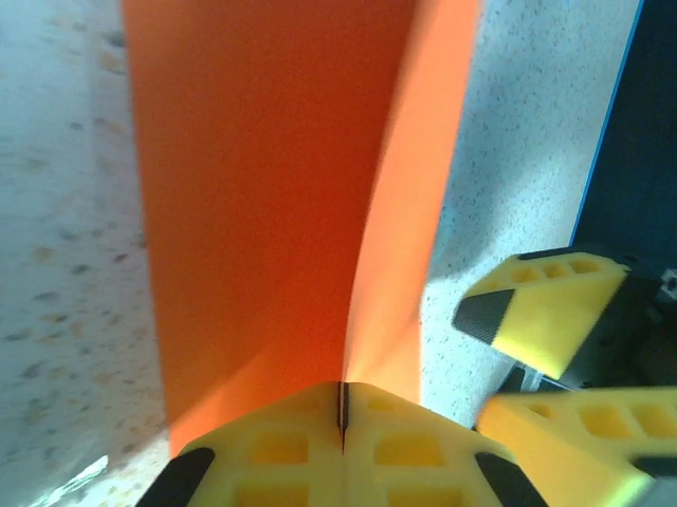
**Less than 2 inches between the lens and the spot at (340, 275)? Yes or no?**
No

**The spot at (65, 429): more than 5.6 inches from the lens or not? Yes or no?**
No

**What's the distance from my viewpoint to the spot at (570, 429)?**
4.2 inches

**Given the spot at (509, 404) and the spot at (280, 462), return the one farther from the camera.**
The spot at (509, 404)

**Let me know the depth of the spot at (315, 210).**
4.2 inches

